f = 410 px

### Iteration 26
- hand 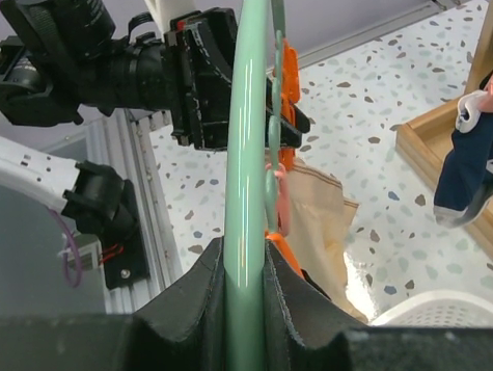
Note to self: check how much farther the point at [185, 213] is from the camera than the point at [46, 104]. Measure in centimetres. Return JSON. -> {"estimate_cm": 31.6}
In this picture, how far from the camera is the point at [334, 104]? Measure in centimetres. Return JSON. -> {"estimate_cm": 73.1}
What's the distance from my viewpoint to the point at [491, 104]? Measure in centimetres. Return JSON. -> {"estimate_cm": 28.1}
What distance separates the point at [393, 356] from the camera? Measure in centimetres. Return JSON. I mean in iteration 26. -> {"estimate_cm": 3.2}
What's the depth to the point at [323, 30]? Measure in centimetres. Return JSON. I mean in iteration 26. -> {"estimate_cm": 85.5}

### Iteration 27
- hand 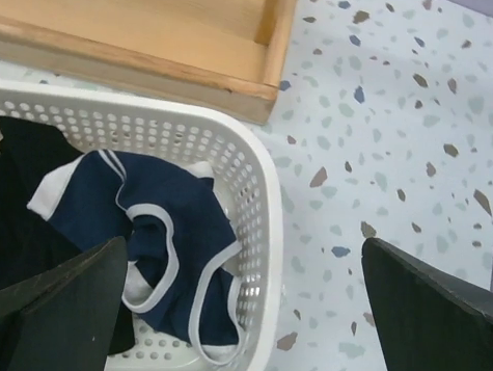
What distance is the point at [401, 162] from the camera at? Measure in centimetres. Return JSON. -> {"estimate_cm": 45.3}
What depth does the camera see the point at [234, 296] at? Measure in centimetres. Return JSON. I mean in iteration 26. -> {"estimate_cm": 10.6}
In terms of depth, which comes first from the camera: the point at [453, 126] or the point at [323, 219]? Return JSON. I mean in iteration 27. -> {"estimate": "point at [323, 219]"}
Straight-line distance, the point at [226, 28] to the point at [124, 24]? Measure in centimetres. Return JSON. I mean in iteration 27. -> {"estimate_cm": 11.0}
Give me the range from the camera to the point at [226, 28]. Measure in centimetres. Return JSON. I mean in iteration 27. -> {"estimate_cm": 46.1}
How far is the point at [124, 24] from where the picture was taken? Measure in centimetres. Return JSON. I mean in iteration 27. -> {"estimate_cm": 44.1}
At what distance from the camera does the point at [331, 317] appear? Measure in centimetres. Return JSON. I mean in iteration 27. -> {"estimate_cm": 38.9}
